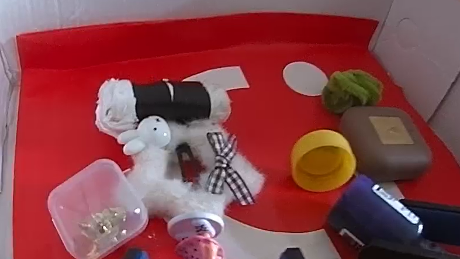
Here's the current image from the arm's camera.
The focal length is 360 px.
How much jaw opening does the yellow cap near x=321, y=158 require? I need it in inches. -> ~1.2 inches.
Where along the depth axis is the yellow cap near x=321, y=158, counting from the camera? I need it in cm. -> ~15.8 centimetres.
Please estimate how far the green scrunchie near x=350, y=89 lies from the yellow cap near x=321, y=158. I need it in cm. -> ~6.1 centimetres.
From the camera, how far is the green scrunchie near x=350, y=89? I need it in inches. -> ~7.6 inches.
